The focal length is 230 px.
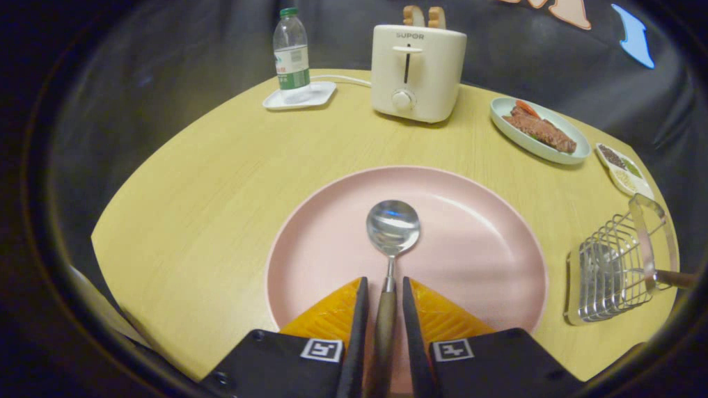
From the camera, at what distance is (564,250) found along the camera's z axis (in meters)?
0.156

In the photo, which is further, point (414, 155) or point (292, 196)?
point (414, 155)

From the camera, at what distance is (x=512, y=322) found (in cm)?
11.3

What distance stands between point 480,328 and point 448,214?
13.5 centimetres

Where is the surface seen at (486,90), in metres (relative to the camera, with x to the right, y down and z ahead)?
(0.325, -0.320, 0.446)

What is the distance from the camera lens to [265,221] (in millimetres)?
220

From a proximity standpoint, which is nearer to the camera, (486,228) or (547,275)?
(547,275)

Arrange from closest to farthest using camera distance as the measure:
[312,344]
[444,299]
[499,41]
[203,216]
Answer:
[312,344] < [444,299] < [203,216] < [499,41]

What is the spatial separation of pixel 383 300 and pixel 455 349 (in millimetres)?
82

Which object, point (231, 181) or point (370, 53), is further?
point (370, 53)

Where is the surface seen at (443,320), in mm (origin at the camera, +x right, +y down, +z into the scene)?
(39, 67, 87)

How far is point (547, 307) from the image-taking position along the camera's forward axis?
0.405 feet

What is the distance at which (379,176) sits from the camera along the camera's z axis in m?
0.212

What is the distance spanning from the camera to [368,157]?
0.276 metres

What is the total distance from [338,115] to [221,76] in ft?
2.211

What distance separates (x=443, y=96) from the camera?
0.269 meters

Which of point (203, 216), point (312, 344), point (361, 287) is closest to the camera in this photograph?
point (312, 344)

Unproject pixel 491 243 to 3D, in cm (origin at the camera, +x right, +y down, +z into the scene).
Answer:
(11.6, 4.5, 16.7)

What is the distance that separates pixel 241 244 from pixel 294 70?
346 mm

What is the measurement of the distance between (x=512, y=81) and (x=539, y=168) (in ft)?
1.457

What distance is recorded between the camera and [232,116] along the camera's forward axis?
409mm

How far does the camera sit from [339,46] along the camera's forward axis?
23.72 inches

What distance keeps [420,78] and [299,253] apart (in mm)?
277
